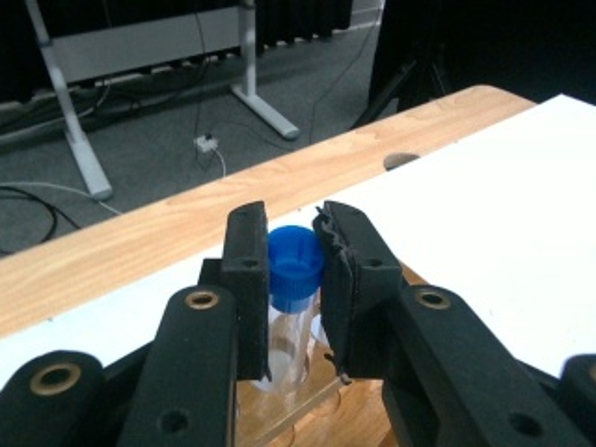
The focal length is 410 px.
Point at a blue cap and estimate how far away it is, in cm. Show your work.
Location: (295, 246)
Edges: (296, 226), (296, 311)
Apparent size = 311 - 226 = 85 px
True size ~ 2.1 cm
Distance = focal length * true size / apparent size = 410 * 2.1 / 85 = 10.1 cm
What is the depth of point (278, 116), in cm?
163.5
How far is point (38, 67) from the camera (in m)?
1.769
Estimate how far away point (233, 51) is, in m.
2.120
